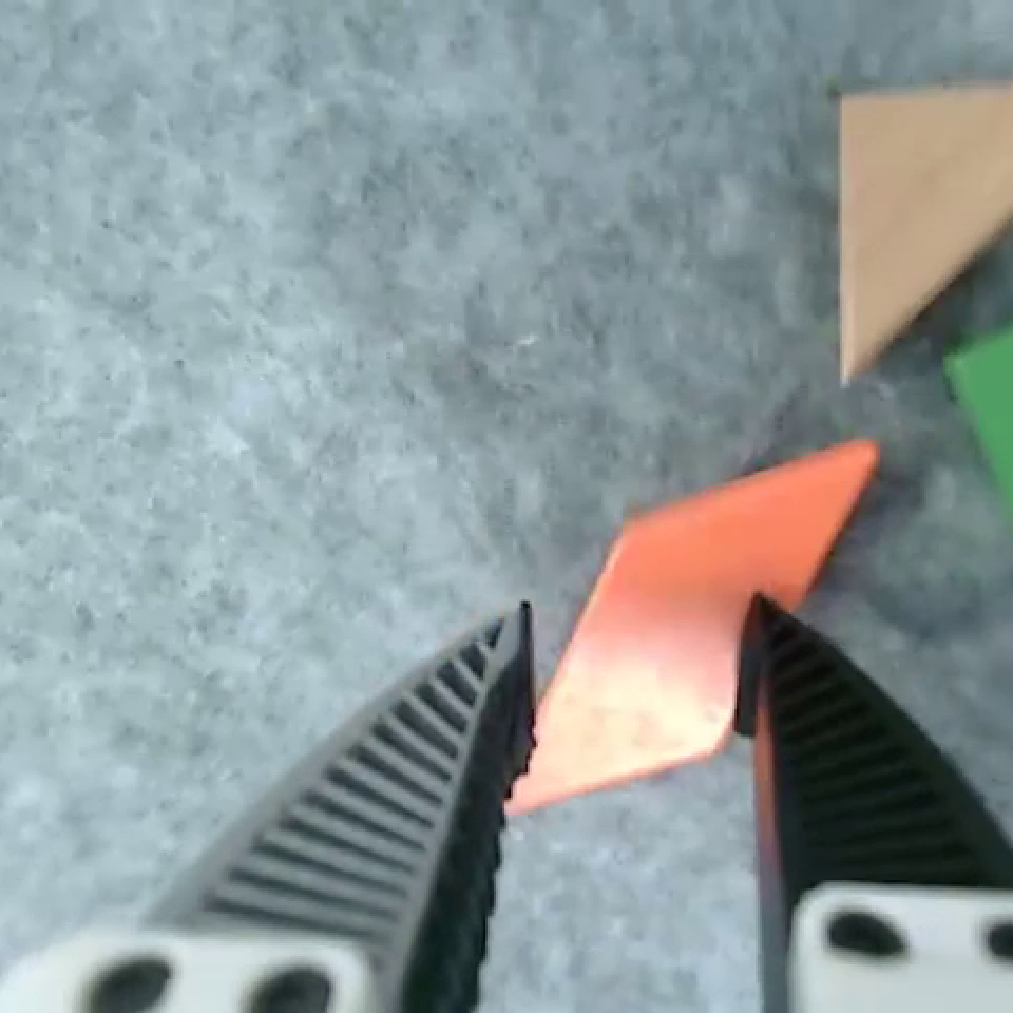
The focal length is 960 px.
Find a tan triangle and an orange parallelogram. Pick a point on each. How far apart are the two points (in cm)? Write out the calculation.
Tan triangle: pixel (942, 163), depth ≈ 11.6 cm
Orange parallelogram: pixel (636, 705), depth ≈ 13.3 cm
Gap in the image plane ≈ 7.8 cm
Depth gap = 13.3 - 11.6 = 1.7 cm
Total distance = √(gap in the image plane² + depth gap²) = √(7.8² + 1.7²) = 8.0 cm
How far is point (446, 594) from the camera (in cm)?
13.8
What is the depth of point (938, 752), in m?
0.094
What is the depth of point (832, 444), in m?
0.132
